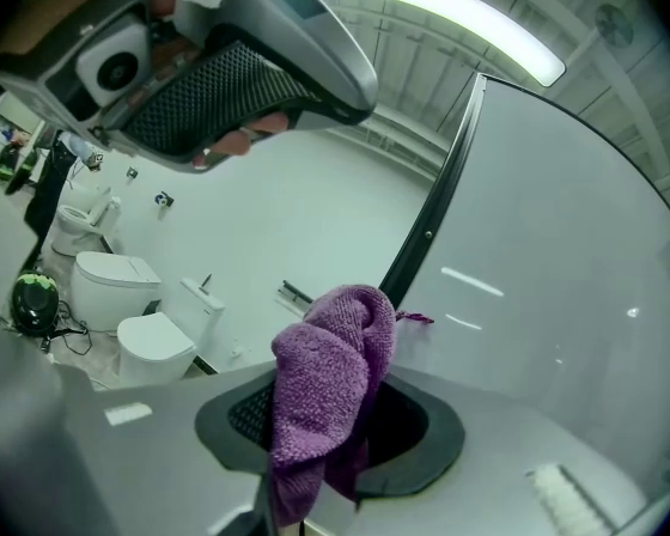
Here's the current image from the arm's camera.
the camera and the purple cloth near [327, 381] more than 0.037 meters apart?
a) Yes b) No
a)
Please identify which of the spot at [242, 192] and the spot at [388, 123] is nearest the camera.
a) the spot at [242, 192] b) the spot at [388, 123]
b)
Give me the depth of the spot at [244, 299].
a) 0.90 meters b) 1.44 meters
b)
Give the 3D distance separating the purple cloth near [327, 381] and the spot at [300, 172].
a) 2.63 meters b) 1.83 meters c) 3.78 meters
b)
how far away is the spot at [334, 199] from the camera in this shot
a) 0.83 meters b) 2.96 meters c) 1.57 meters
c)
